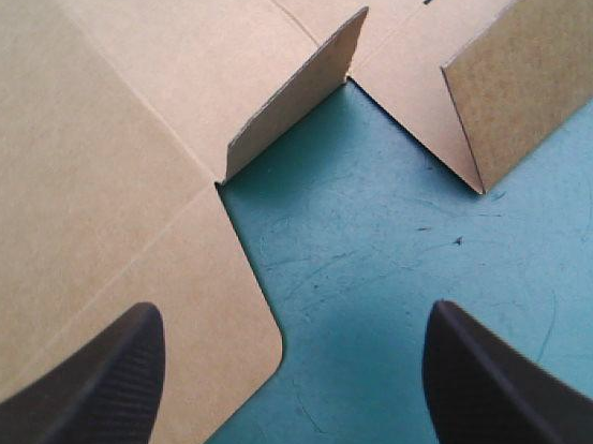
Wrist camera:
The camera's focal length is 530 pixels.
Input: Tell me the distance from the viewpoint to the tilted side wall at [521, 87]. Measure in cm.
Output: Approximately 25.0 centimetres.
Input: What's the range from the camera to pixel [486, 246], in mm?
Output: Approximately 289 millimetres.
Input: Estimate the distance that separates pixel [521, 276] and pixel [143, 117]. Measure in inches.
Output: Approximately 9.2 inches.
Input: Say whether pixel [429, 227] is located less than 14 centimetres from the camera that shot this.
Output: No.
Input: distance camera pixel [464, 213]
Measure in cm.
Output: Approximately 29.2 centimetres.
